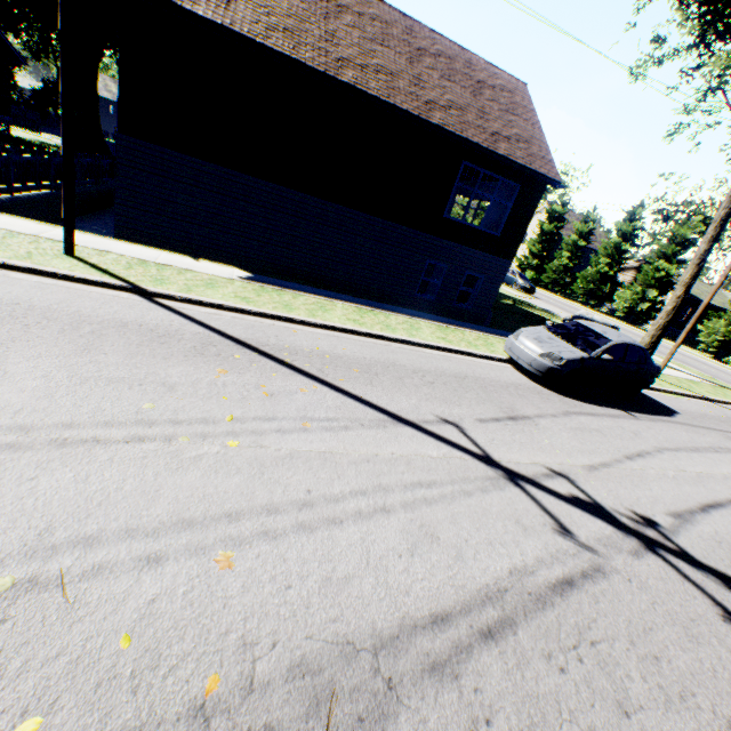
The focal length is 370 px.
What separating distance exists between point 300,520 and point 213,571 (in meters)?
0.84

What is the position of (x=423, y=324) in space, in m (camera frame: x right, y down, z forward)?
(1.74, -1.22, 11.00)

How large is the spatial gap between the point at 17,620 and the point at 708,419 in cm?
1586

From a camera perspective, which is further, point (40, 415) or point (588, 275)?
point (588, 275)

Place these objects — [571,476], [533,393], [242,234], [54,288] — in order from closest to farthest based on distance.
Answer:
[571,476] → [54,288] → [533,393] → [242,234]

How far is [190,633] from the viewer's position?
2.29 meters

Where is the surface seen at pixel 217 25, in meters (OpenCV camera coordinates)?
(-4.10, -9.43, 10.14)

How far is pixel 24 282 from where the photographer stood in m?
5.96

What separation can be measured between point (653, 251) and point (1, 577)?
4801cm

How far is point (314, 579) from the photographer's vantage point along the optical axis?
2.85 meters

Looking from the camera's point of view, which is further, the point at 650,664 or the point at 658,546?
the point at 658,546

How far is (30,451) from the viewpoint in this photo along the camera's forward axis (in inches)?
123

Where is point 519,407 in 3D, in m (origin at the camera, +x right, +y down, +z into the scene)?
(3.17, 0.86, 7.55)

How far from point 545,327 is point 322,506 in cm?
931

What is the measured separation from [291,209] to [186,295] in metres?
7.08

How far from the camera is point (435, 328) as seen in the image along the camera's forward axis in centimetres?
1109

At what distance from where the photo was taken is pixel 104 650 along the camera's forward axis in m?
2.09

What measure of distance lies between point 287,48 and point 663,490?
14534 millimetres

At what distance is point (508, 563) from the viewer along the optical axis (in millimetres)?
3592

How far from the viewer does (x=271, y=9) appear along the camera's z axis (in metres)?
11.4

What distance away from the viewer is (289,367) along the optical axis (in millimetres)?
6051

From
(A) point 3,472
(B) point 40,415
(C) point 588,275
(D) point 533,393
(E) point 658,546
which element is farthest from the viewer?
(C) point 588,275

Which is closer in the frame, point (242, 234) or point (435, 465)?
point (435, 465)
